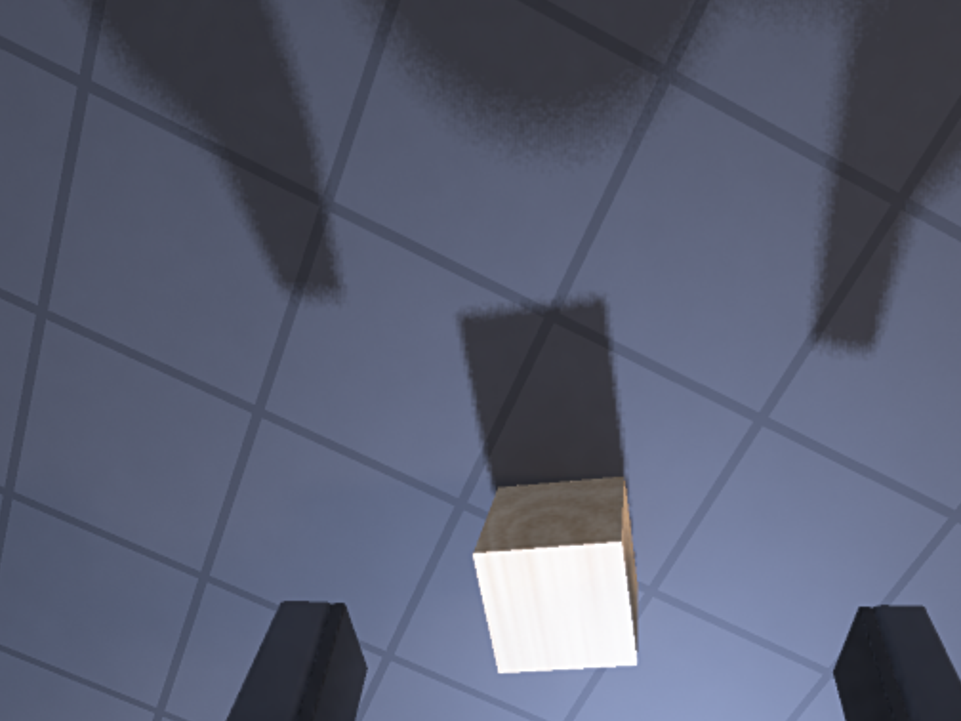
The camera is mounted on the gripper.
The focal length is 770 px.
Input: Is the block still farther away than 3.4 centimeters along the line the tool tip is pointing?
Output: No.
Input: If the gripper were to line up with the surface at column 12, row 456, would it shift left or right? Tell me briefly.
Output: My answer: left.
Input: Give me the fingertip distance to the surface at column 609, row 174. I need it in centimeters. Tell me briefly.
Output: Around 8.2 centimeters to the surface at column 609, row 174.
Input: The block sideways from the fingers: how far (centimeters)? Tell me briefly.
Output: From here, 0.7 centimeters left.
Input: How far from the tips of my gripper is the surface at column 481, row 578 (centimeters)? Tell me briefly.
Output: About 2.7 centimeters from the surface at column 481, row 578.
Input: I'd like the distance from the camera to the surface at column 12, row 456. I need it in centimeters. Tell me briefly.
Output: It's about 17.4 centimeters away.
